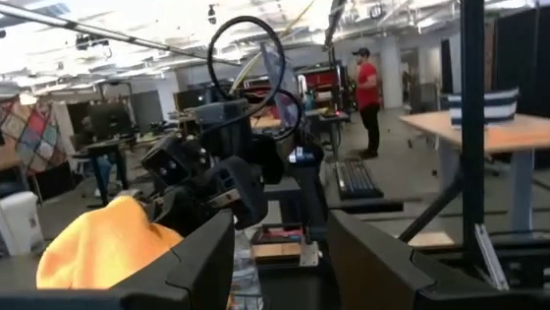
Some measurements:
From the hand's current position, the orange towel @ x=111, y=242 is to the left.
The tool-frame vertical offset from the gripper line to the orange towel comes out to 66 mm down.
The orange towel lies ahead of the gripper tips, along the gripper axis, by 88 mm.
